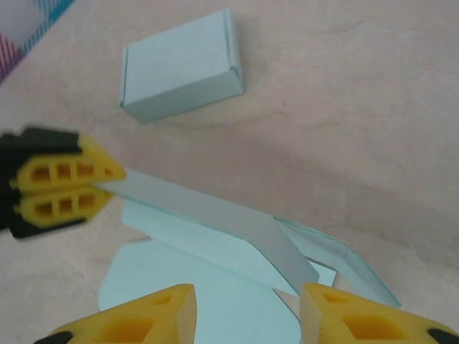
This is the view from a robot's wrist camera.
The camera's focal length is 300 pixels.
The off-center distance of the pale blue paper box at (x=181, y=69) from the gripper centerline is 0.076 meters left.
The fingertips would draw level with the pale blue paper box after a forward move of 0.318 meters.
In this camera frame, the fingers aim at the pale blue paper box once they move up.
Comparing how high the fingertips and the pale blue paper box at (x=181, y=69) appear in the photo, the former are lower.
